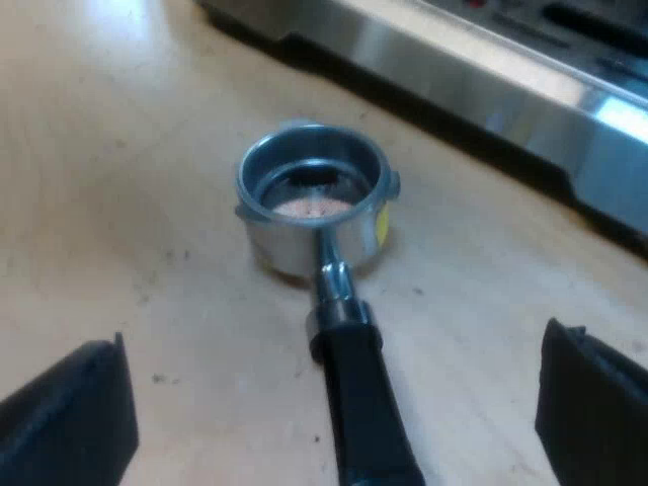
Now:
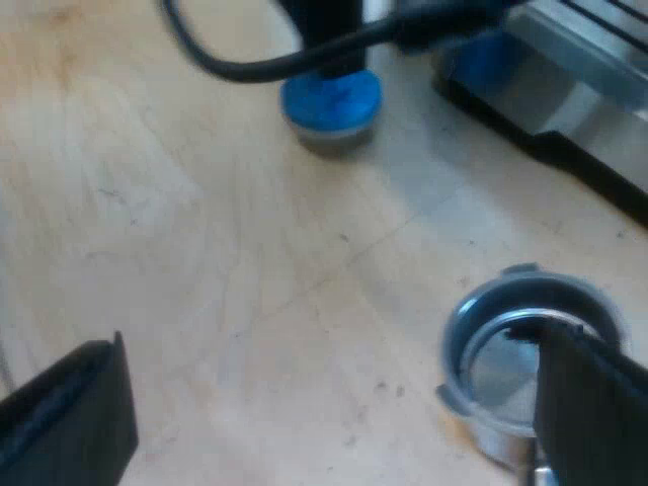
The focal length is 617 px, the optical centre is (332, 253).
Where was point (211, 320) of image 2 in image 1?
out of view
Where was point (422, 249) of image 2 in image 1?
[196, 144]
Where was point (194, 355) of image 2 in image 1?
out of view
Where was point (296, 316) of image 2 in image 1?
[80, 212]
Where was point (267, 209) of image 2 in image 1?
[42, 128]
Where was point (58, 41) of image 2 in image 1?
out of view
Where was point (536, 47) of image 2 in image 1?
out of view
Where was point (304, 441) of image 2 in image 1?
[99, 309]
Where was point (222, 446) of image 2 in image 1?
[17, 327]
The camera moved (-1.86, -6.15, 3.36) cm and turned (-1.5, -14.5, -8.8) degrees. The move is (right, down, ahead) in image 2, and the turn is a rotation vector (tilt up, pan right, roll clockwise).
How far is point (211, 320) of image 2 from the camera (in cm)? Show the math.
In image 1: out of view, so can't triangulate
Estimated depth ~ 25.3 cm
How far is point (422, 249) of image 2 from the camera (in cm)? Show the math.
In image 1: (196, 144)
Lens distortion: small
Without the rotation = (196, 144) rotated by (1.5, 14.5, 8.8) degrees = (373, 122)
Shift in y = 122 - 249 = -127 px
Pixels from centre = 122 - 253 = -131 px
Depth = (focal length * move down - pixels from centre * move ahead) / shift = (617 * (-6.15) - (-131) * 3.36) / (-127) = (-3794.55 - (-440.16)) / (-127) = -3354.39 / (-127) = 26.4 cm
